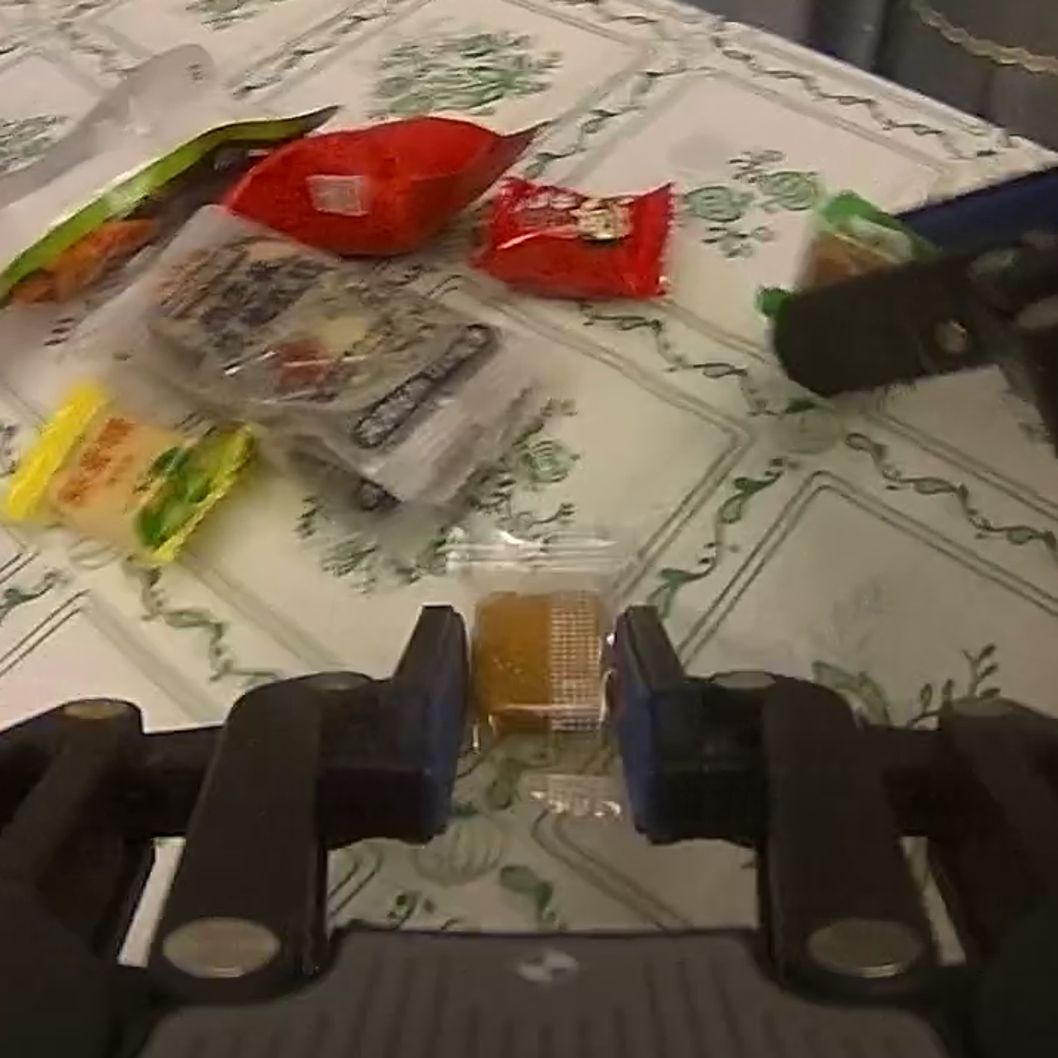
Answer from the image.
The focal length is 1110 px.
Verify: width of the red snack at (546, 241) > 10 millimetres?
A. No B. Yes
B. Yes
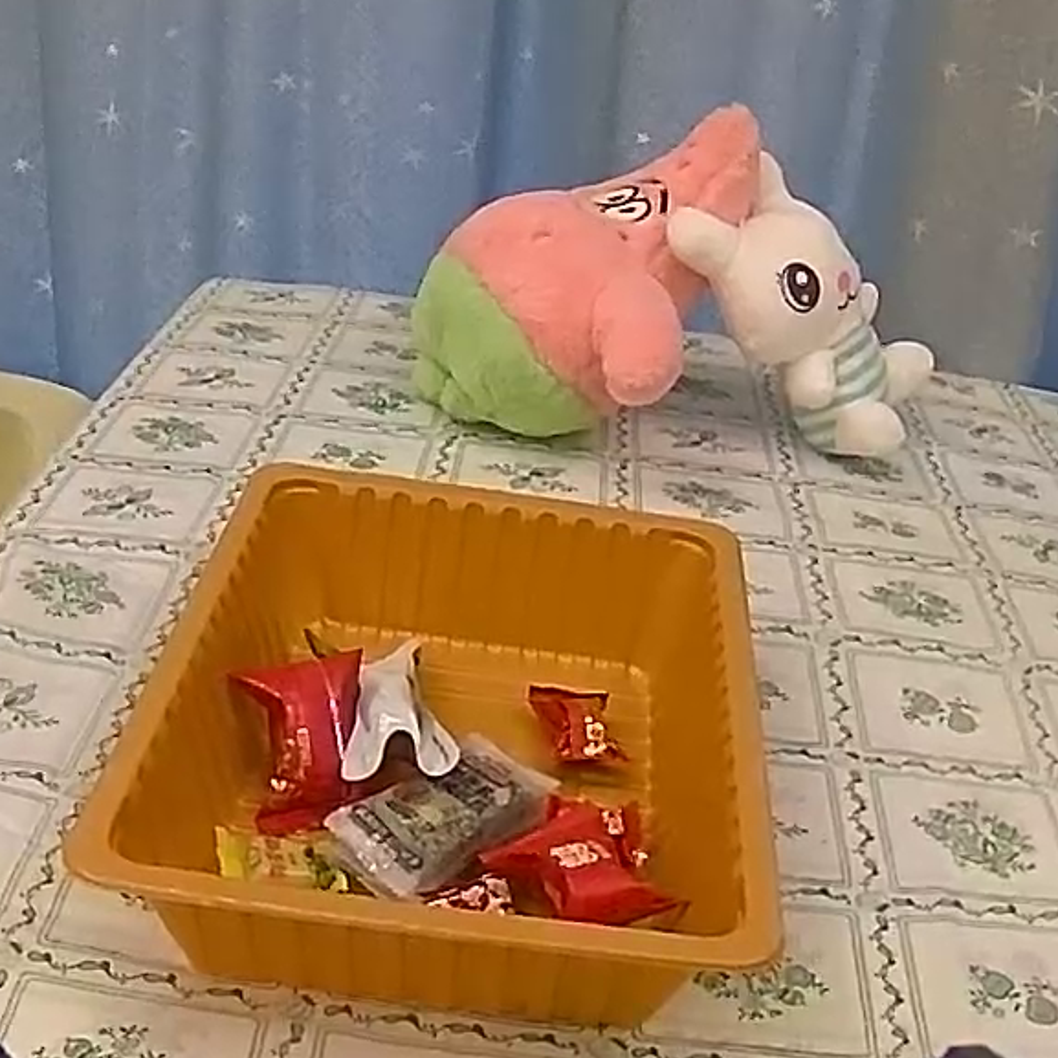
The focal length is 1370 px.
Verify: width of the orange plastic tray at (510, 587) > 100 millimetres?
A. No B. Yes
B. Yes
